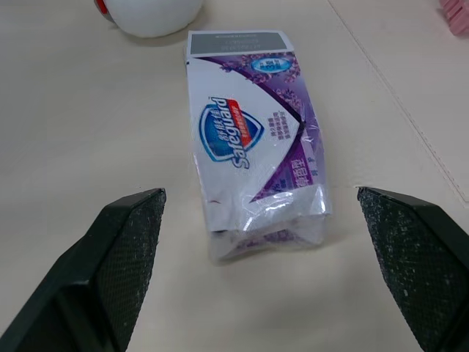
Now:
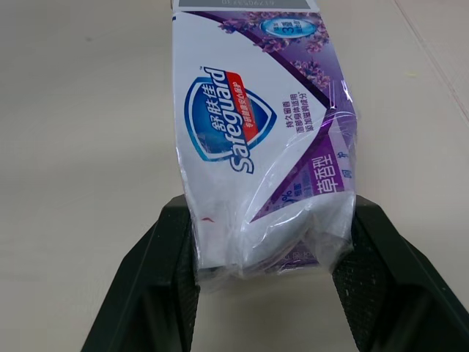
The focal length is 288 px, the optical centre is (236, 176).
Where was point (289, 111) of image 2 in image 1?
[272, 125]
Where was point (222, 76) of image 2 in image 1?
[224, 103]
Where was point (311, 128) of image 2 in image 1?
[289, 137]
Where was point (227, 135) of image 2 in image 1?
[229, 143]
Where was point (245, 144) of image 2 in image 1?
[242, 148]
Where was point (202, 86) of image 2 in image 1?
[210, 111]
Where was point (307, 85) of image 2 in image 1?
[285, 106]
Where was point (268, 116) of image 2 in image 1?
[258, 128]
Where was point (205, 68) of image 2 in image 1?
[212, 98]
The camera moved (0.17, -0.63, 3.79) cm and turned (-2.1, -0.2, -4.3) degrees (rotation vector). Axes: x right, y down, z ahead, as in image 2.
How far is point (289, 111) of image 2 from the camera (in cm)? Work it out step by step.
Same point in image 1: (272, 125)
Lens distortion: small
Without the rotation = (272, 125) rotated by (2.1, 0.2, 4.3) degrees = (277, 117)
Shift in x = 277 − 289 = -12 px
Pixels from centre = 277 − 236 = 41 px
Depth = (focal length × move right − pixels from centre × move ahead) ÷ shift = (288 × 0.17 − 41 × 3.79) ÷ (-12) = (48.96 − 155.39) ÷ (-12) = -106.43 ÷ (-12) = 8.9 cm
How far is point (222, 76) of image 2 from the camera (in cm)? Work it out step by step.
Same point in image 1: (224, 103)
Lens distortion: small
Without the rotation = (224, 103) rotated by (2.1, 0.2, 4.3) degrees = (231, 91)
Shift in y = 91 − 76 = 15 px
Pixels from centre = 91 − 176 = -85 px
Depth = (focal length × move down − pixels from centre × move ahead) ÷ shift = (288 × (-0.63) − (-85) × 3.79) ÷ 15 = (-181.44 − (-322.15)) ÷ 15 = 140.71 ÷ 15 = 9.4 cm
